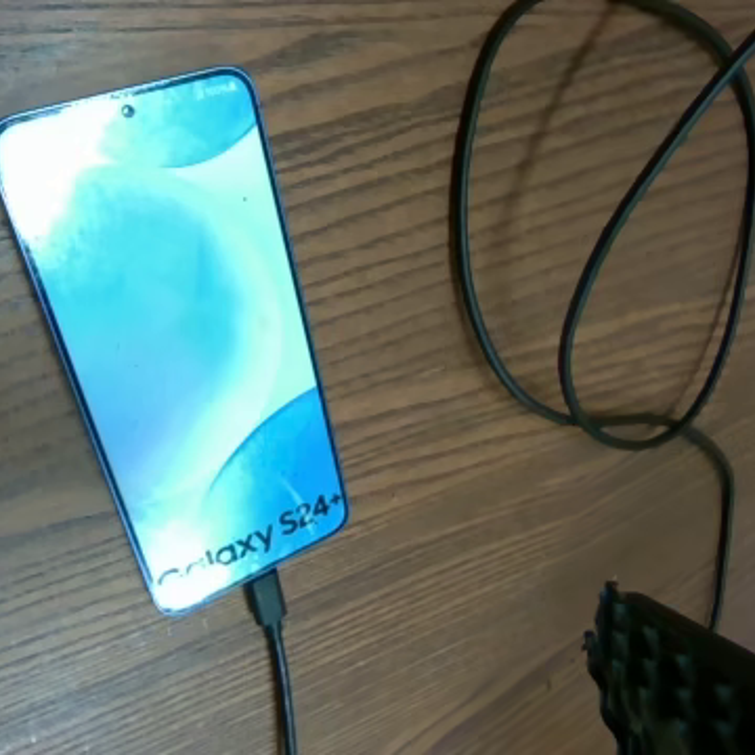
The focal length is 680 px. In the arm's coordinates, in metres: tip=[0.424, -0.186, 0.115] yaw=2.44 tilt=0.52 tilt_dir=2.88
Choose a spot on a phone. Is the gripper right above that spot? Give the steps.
Phone: at (135, 177)
Where the gripper would land: (88, 408)
Gap right in the image ≈ 0.015 m
Gap up in the image ≈ 0.064 m
Image right, in the arm's axes = (cos(yaw), sin(yaw)) = (cos(2.44), sin(2.44)) = (-0.764, 0.645)
Image up, in the arm's axes = (-sin(yaw), cos(yaw)) = (-0.645, -0.764)
Move = gap right * image right + gap up * image up = 0.015 * (-0.764, 0.645) + 0.064 * (-0.645, -0.764) = (-0.053, -0.039) m
New position = tip + move = (0.424, -0.186) + (-0.053, -0.039) = (0.371, -0.225) m
Distance to move = sqrt((-0.053)^2 + (-0.039)^2) = 0.066 m
Lined up (within 0.02 m)? 0.066 >= 0.02, so no
